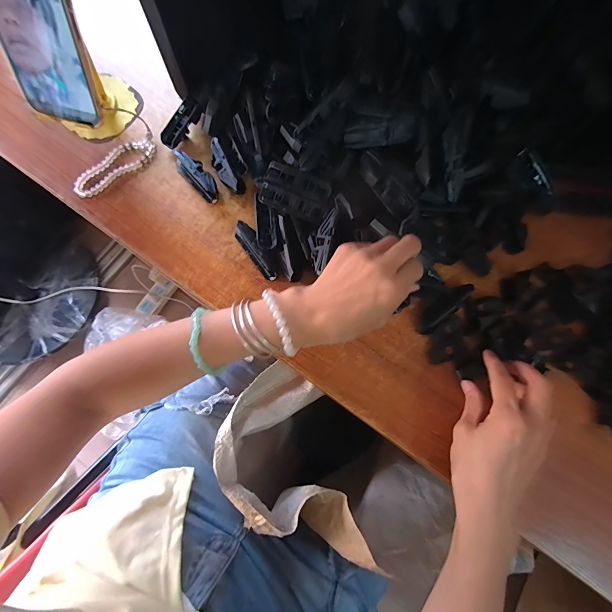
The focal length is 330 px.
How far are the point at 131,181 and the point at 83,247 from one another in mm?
732

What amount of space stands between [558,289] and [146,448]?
0.52 metres

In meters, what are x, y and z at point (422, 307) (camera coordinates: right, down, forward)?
(0.123, 0.001, 0.352)

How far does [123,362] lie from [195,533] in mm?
222

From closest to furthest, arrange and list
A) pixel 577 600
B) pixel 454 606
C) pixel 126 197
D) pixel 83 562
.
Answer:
pixel 454 606 < pixel 83 562 < pixel 126 197 < pixel 577 600

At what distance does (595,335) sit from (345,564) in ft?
1.26

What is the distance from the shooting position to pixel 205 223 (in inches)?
14.90

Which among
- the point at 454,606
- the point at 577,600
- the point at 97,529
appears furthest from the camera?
the point at 577,600

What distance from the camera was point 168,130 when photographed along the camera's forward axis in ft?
1.27

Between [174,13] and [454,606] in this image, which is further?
[174,13]

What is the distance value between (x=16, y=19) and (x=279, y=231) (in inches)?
11.84

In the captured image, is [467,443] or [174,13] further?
[174,13]

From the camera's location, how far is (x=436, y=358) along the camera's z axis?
0.34 meters

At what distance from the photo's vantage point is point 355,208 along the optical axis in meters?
0.34

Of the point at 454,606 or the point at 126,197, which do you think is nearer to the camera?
the point at 454,606

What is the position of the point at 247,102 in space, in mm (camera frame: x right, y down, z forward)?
(-64, -222, 362)

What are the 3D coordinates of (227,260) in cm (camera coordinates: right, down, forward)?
(-8.7, -5.1, 36.8)

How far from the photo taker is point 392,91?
1.084 feet

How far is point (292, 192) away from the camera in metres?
0.35

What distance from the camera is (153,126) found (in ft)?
1.32

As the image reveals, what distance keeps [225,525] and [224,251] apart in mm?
313

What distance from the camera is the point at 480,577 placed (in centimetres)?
24.1

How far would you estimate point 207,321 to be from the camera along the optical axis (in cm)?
28.0
